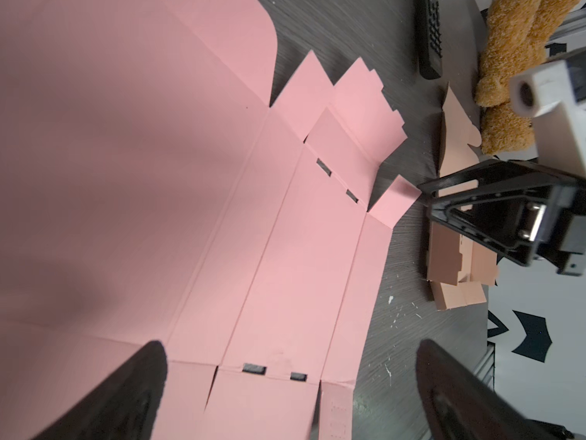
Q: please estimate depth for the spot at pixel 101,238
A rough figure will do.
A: 11 centimeters
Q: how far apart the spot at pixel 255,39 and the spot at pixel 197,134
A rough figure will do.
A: 7 centimeters
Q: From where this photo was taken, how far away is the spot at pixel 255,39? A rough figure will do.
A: 16 centimeters
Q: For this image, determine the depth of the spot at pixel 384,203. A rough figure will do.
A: 27 centimeters
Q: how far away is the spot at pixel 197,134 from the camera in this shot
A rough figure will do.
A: 14 centimeters
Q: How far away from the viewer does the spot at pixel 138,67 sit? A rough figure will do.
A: 12 centimeters
